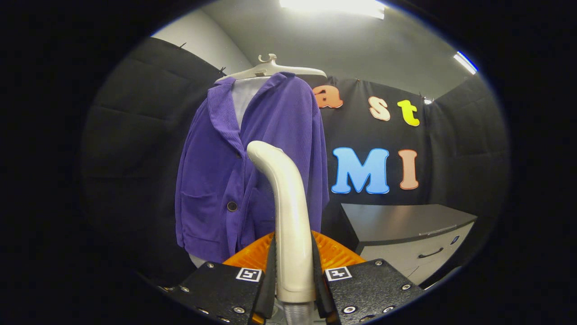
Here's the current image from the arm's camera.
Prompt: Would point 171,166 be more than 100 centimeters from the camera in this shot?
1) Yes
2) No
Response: 2) No

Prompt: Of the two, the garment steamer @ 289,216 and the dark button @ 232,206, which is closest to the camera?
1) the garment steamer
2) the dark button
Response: 1) the garment steamer

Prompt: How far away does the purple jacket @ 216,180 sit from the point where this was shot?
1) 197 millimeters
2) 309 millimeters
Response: 2) 309 millimeters

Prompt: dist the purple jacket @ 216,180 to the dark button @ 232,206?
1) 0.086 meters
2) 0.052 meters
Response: 1) 0.086 meters

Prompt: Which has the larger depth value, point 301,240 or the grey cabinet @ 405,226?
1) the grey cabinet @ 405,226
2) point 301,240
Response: 1) the grey cabinet @ 405,226

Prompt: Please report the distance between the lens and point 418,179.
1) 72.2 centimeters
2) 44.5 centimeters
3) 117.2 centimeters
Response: 1) 72.2 centimeters

